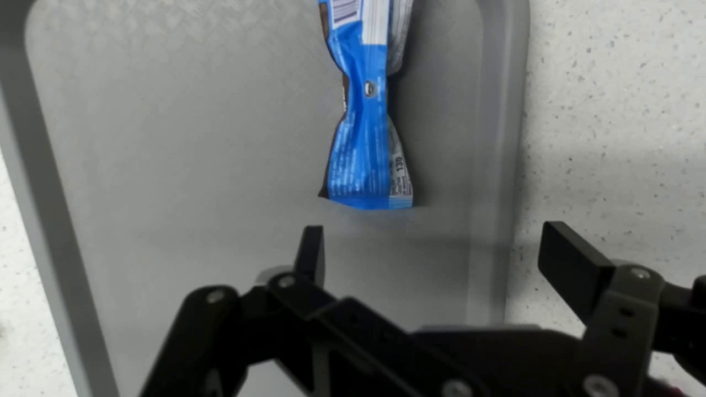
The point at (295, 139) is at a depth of 10 inches.
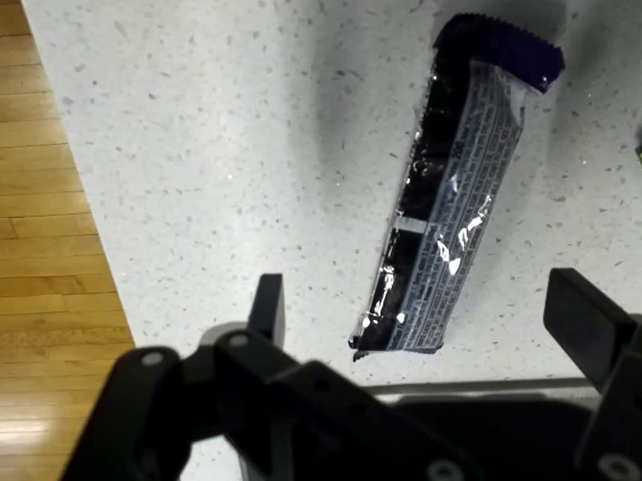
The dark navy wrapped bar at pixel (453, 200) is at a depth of 8 inches.
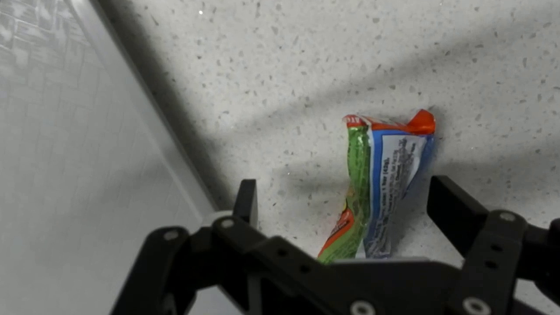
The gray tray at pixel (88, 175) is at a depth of 7 inches.
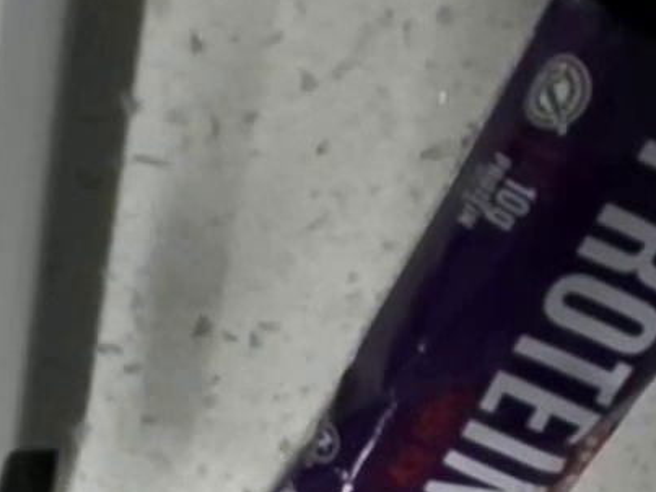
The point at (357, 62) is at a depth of 7 inches.
